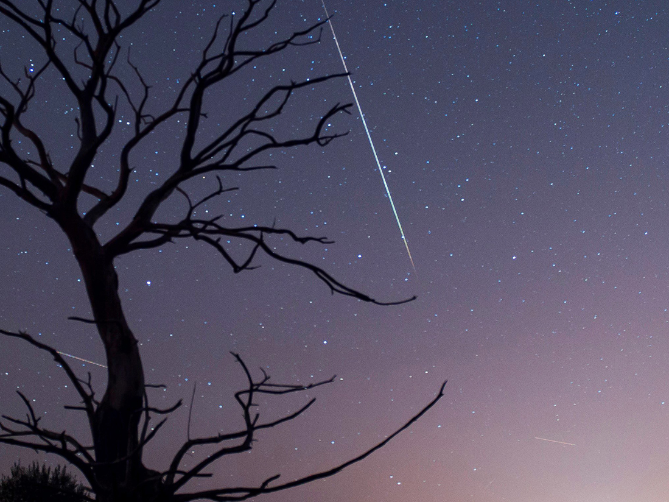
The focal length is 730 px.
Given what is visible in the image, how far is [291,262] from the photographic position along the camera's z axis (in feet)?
19.0

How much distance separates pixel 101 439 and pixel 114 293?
1206 millimetres

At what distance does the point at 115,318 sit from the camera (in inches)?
224

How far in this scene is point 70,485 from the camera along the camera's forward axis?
42350 mm

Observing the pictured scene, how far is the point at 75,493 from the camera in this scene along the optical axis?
139ft

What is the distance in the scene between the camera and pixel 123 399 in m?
5.38

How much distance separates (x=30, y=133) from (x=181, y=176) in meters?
1.35

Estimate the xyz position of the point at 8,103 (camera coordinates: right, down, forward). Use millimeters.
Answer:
(-2502, -1126, 5165)

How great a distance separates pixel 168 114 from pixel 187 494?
313 centimetres

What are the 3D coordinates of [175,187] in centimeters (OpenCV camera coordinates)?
(-139, -55, 617)

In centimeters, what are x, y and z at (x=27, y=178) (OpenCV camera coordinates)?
(-245, -57, 543)

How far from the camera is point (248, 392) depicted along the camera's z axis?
185 inches

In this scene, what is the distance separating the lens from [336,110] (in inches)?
247

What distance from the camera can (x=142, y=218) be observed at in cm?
603

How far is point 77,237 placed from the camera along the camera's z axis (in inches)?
225
